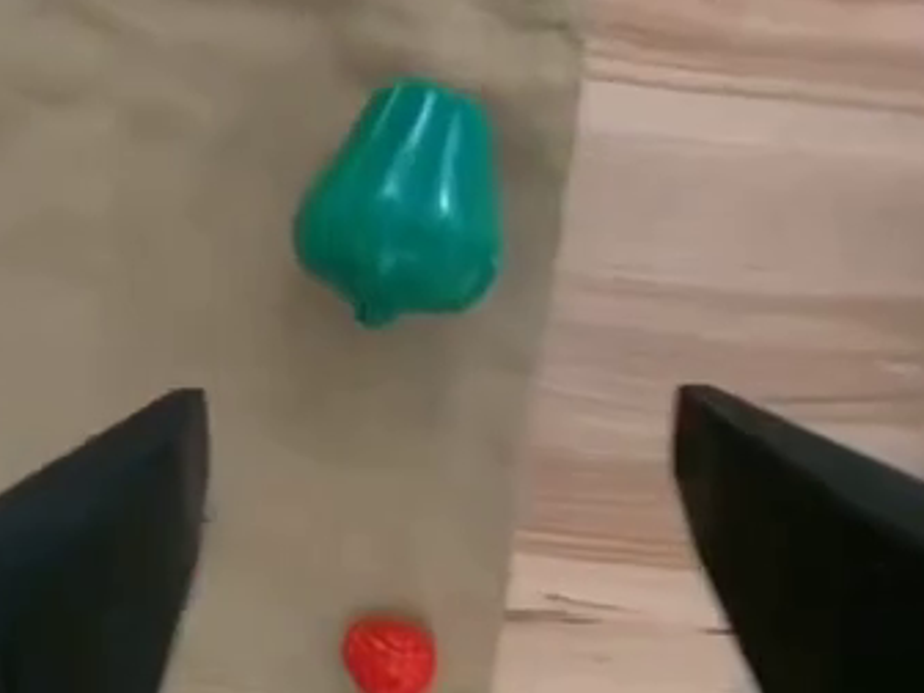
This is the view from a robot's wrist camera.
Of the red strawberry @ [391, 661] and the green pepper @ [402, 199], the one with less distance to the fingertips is the green pepper.
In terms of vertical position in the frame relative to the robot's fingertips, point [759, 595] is further down.
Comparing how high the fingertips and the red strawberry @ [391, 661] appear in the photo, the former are higher.
